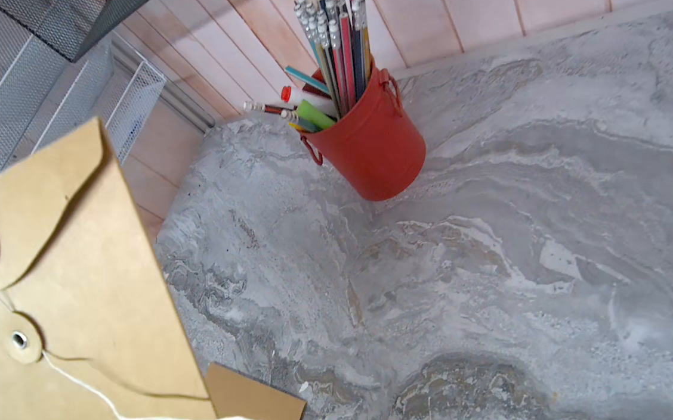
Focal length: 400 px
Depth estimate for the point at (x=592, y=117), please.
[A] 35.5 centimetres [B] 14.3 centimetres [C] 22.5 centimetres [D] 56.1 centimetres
A
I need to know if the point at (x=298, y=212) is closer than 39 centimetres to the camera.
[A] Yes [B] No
B
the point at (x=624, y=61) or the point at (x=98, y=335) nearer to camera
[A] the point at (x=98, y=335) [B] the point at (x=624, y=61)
A
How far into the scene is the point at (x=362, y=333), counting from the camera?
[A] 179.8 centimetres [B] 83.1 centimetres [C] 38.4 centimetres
C
